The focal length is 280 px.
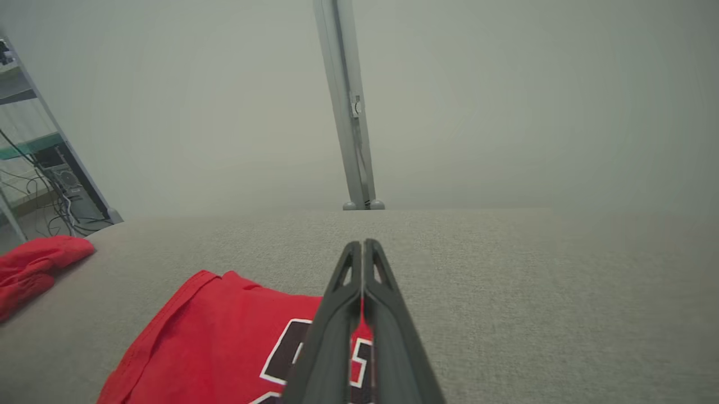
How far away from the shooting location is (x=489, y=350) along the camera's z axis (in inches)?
8.13

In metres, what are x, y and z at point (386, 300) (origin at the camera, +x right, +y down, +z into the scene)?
(0.007, 0.021, 0.075)

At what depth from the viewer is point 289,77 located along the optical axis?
0.626 meters

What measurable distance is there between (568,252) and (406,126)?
0.436m

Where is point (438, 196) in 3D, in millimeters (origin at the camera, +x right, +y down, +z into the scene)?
(200, -69, 698)

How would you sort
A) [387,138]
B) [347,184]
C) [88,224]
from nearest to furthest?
[387,138] < [347,184] < [88,224]

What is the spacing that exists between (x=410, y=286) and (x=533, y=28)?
1.703 feet

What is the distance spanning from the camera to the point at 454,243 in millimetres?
331

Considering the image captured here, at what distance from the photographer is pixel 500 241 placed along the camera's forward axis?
0.323 meters

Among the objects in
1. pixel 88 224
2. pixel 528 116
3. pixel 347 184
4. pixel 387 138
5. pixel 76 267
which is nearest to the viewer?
pixel 76 267

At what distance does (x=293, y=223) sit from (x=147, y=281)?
8.02 inches

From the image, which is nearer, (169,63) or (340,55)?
(340,55)

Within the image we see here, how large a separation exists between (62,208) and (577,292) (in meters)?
2.026

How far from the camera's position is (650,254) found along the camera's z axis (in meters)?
0.276

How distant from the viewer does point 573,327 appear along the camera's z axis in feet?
0.703

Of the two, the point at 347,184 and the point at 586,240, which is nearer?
the point at 586,240

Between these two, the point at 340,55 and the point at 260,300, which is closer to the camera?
the point at 260,300

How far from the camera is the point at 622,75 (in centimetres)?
46.9

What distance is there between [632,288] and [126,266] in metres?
0.600

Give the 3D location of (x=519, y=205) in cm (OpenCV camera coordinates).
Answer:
(37.7, -4.3, 65.0)

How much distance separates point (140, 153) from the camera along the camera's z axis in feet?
2.838

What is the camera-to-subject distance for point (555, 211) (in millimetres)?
375

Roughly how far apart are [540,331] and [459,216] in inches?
8.03
